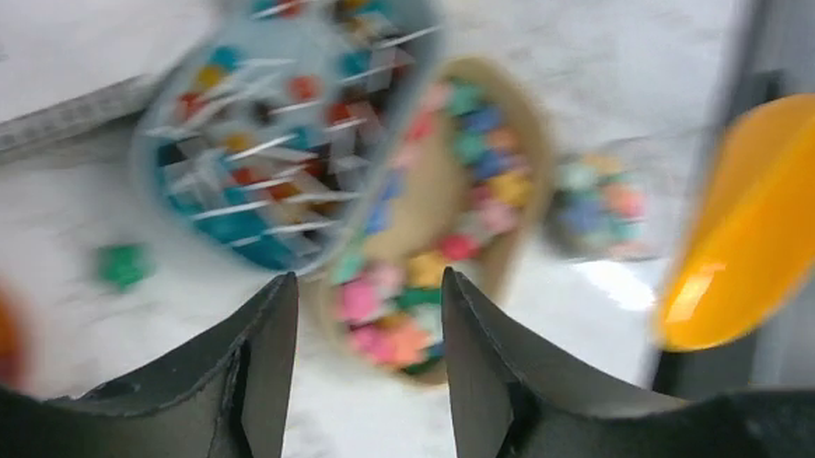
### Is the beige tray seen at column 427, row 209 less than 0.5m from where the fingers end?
yes

